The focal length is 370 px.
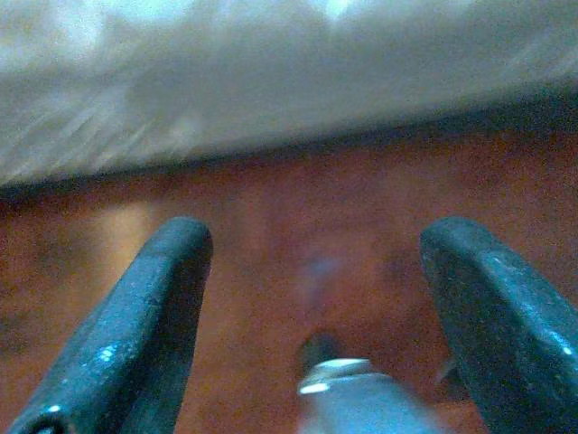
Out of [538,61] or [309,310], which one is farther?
[309,310]

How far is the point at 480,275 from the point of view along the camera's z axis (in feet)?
0.239

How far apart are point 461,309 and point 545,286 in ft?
0.065

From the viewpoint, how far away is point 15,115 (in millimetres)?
306

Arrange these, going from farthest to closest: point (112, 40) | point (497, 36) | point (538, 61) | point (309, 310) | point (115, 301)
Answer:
point (309, 310)
point (538, 61)
point (497, 36)
point (112, 40)
point (115, 301)

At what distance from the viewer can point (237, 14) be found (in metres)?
0.250

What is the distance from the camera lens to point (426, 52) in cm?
30.2

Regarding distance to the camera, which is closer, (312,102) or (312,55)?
(312,55)

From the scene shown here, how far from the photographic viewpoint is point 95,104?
306 millimetres

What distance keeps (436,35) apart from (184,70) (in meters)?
0.195

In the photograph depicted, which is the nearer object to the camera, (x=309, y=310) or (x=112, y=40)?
(x=112, y=40)

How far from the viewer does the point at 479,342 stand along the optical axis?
75 millimetres

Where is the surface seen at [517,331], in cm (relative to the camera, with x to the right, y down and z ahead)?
(3.9, 2.0, 6.2)

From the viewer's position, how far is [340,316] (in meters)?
0.638

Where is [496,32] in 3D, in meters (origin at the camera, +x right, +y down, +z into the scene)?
(0.164, -0.146, 0.290)

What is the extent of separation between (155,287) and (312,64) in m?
0.269

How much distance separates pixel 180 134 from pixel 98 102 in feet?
0.290

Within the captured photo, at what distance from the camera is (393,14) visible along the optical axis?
0.258 m

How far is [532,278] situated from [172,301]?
67 mm

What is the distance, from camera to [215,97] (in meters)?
0.322

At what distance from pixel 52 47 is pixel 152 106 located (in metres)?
0.083

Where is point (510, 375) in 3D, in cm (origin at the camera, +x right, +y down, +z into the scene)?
(4.0, 2.9, 6.5)

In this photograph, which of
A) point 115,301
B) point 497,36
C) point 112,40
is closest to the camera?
point 115,301
